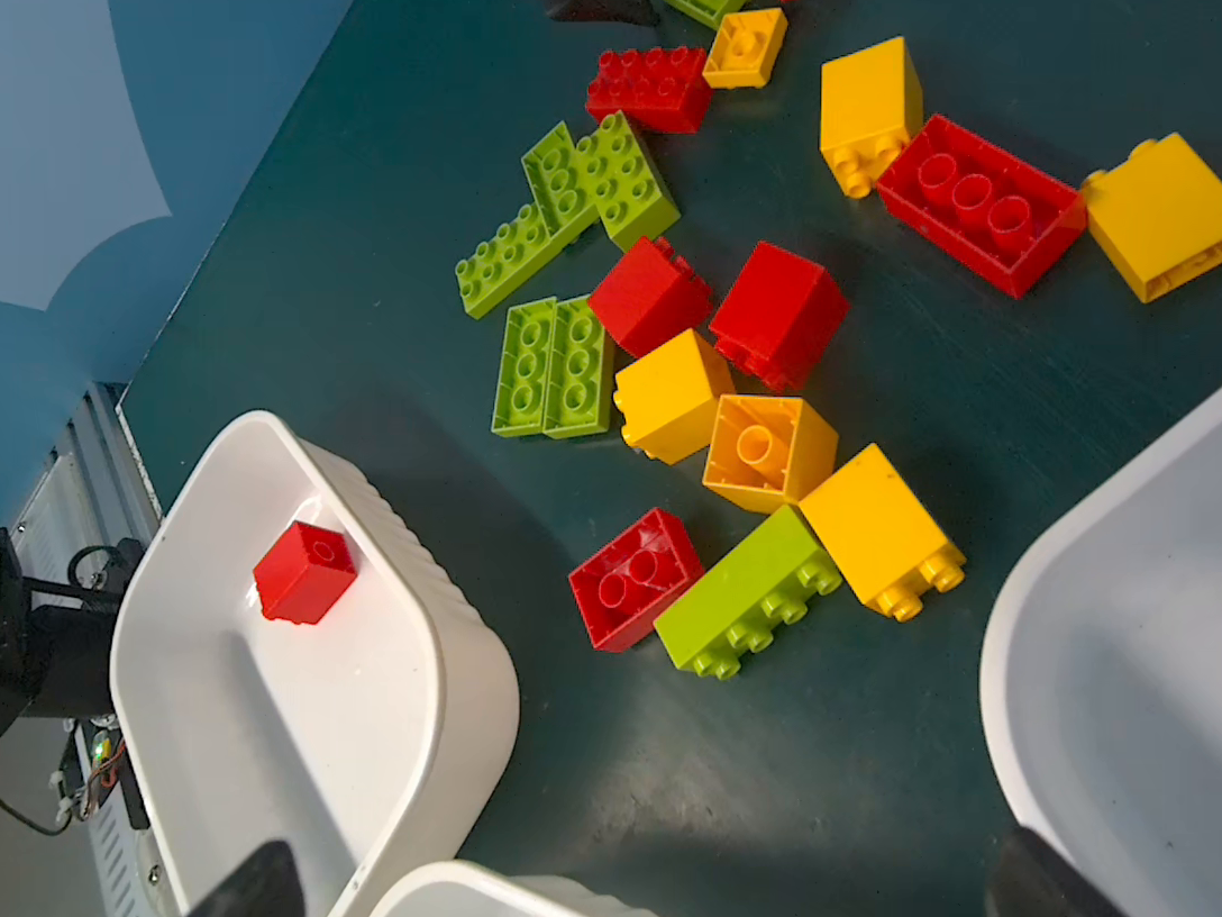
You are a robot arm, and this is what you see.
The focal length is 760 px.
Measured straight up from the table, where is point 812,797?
About 0.0cm.
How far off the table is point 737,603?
About 3.0cm.
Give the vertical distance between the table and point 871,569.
About 3.0cm.
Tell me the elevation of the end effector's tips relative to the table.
About 17.8cm.
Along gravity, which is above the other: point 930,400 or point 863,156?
Point 863,156.
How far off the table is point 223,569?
About 2.8cm.
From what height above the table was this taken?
About 26.6cm.
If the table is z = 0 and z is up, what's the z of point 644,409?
About 3.0cm.
